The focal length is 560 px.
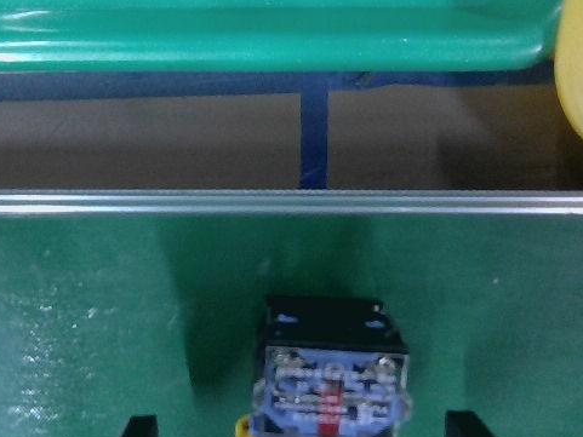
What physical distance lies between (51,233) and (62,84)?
81 mm

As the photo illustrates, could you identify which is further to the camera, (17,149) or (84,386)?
(17,149)

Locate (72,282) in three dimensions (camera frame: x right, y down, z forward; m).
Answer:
(-0.058, 0.017, 0.147)

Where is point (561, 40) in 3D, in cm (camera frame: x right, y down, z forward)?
(8.1, -5.4, 17.6)

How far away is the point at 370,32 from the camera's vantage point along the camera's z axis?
7.13 inches

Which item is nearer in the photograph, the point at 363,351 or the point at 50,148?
the point at 363,351

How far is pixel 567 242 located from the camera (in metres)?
0.149

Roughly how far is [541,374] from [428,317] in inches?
1.44

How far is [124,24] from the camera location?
183 millimetres

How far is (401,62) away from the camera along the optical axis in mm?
180

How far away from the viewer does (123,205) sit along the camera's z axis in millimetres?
145

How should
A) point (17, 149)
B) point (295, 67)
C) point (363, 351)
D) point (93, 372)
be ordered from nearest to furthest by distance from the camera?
point (363, 351)
point (93, 372)
point (295, 67)
point (17, 149)

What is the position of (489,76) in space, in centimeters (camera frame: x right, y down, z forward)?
(7.0, -5.1, 20.7)

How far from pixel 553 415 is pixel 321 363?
0.076 m

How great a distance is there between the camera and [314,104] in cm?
20.7

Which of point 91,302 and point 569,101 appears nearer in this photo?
point 91,302

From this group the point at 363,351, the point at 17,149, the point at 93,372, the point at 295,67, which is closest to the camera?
the point at 363,351

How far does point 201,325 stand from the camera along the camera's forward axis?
151mm

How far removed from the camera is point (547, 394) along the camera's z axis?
160mm

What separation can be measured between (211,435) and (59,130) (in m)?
0.123

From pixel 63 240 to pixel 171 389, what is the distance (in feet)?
0.167

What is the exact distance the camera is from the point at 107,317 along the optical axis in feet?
0.491

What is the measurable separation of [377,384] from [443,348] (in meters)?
0.030
